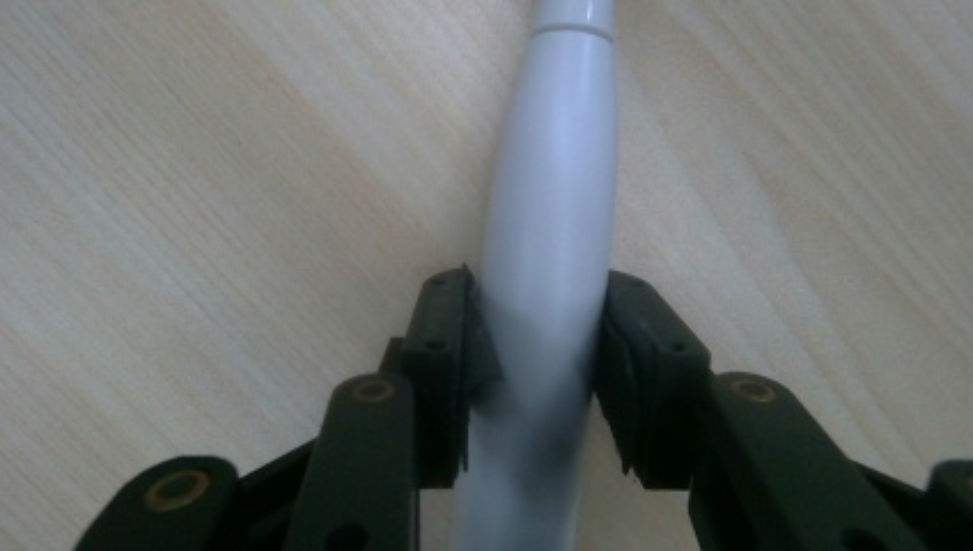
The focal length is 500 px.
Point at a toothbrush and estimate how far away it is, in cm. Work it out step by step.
Position in the image: (551, 200)
Edges: (480, 269), (603, 283)
Span in pixels = √((603 − 480)² + (283 − 269)²) = 124 px
True span ≈ 2.1 cm
Distance = focal length × true span ÷ span in pixels = 500 × 2.1 ÷ 124 = 8.5 cm
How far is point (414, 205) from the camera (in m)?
0.112
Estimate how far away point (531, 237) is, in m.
0.080
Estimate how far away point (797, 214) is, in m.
0.114
